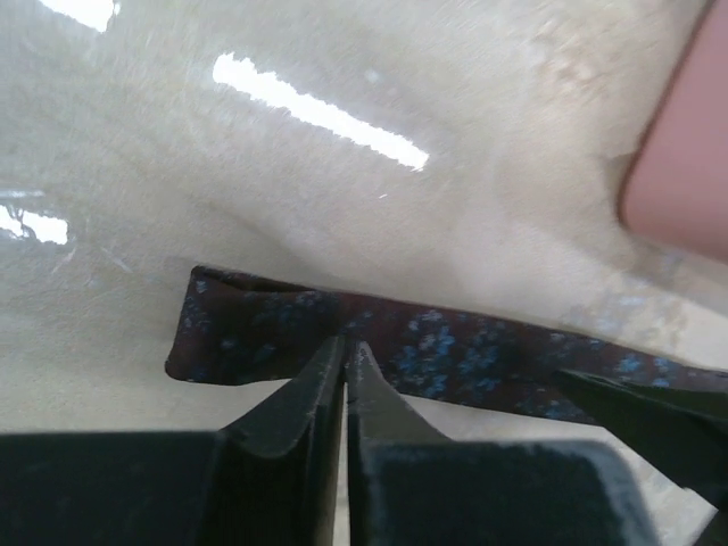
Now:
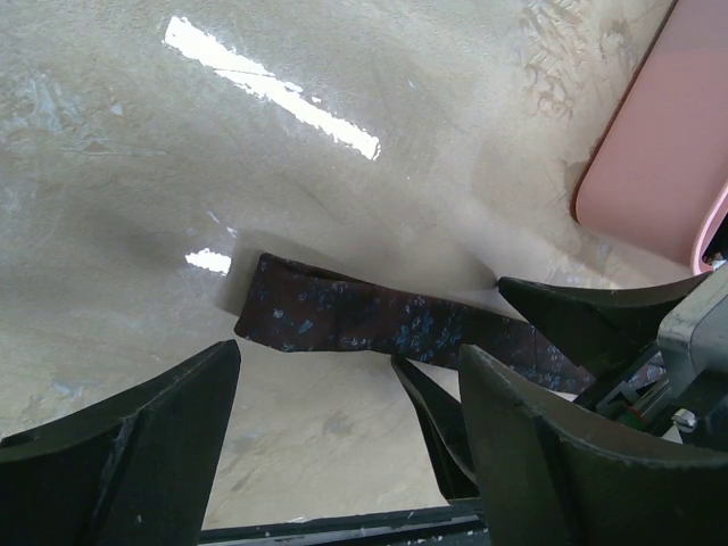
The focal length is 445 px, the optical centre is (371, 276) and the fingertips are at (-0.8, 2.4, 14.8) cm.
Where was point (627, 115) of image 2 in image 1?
[684, 88]
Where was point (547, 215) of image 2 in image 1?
[584, 225]
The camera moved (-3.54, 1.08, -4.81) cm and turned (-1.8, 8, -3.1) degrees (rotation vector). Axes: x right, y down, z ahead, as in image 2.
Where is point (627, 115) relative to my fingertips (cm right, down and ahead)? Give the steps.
Same point in image 1: (684, 88)
Lens distortion: small
Without the rotation = (684, 88) rotated by (1.8, -8, 3.1) degrees = (611, 102)
Disparity in x = 611 - 627 = -16 px
Pixels from centre = 611 - 371 = 240 px
Depth = (focal length * move right - pixels from centre * move ahead) / disparity = (445 * (-3.54) - 240 * (-4.81)) / (-16) = (-1575.3 - (-1154.4)) / (-16) = -420.9 / (-16) = 26.3 cm
Right of the camera ~ 15.3 cm
Down from the camera ~ -9.7 cm
Offset = (right, down, depth) - fingertips = (15.3, -9.7, 26.3) - (-0.8, 2.4, 14.8) = (16.1, -12.1, 11.5) cm
Is that point where the fingertips would close? no
